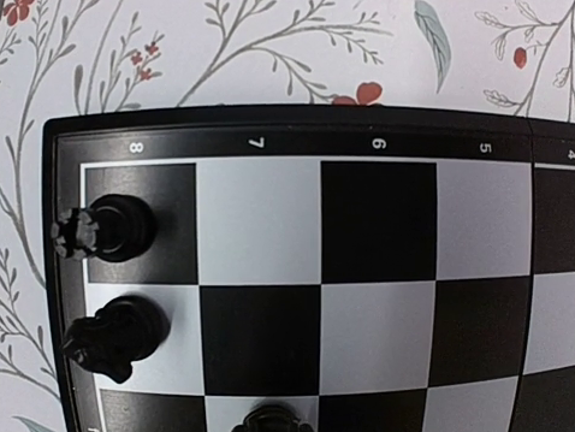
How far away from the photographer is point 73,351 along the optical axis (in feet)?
0.236

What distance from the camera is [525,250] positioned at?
0.106 metres

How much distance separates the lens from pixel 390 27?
11.9 centimetres

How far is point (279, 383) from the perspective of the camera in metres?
0.104

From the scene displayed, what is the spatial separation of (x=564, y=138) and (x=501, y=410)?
8.6cm

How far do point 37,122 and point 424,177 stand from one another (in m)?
0.121

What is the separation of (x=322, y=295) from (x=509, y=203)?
5.9 centimetres

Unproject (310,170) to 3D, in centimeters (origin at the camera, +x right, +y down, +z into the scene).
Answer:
(0.6, -1.2, 10.3)

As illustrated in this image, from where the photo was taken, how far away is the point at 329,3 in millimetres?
119

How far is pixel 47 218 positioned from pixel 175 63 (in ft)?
0.197

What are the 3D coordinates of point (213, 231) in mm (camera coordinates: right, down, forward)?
(-19, 4, 103)

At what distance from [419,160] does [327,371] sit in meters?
0.061

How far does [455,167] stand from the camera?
10.5 cm

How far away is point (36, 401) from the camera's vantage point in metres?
0.118

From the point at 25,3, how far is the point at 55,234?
10.3 centimetres

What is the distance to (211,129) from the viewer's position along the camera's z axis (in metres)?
0.102

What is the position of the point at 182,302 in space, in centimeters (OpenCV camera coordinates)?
(-2.7, 2.2, 10.3)

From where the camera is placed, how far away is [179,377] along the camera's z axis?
0.103m
